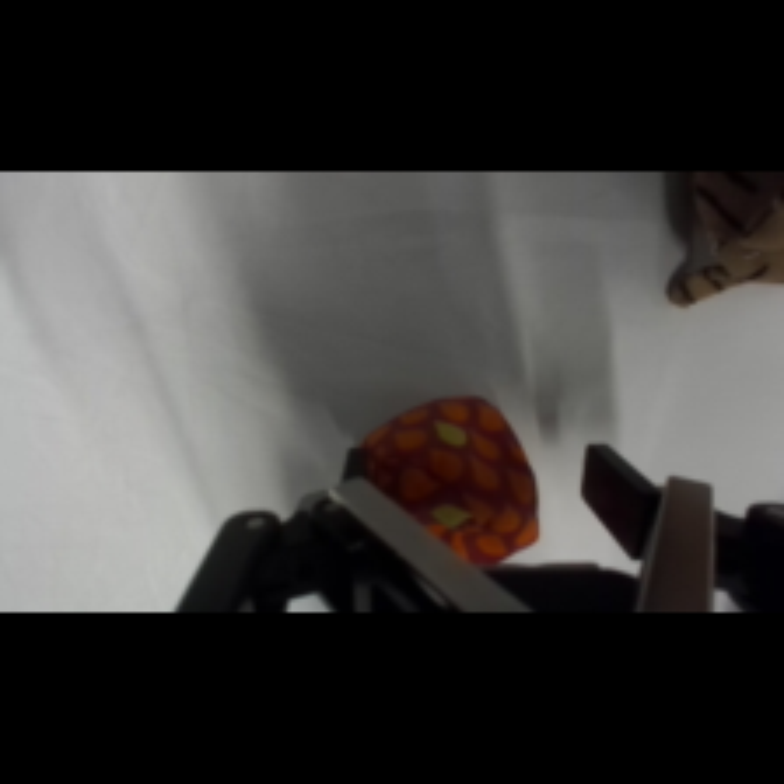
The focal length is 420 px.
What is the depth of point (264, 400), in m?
0.175
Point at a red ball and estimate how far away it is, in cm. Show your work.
Location: (453, 477)
Opposite edges: (404, 415), (530, 541)
Apparent span = √((530 - 404)² + (541 - 415)²) = 178 px
Physical span ≈ 5.9 cm
Distance = focal length · physical span / apparent span = 420 · 5.9 / 178 = 13.9 cm
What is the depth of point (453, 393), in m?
0.177
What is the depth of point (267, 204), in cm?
15.7
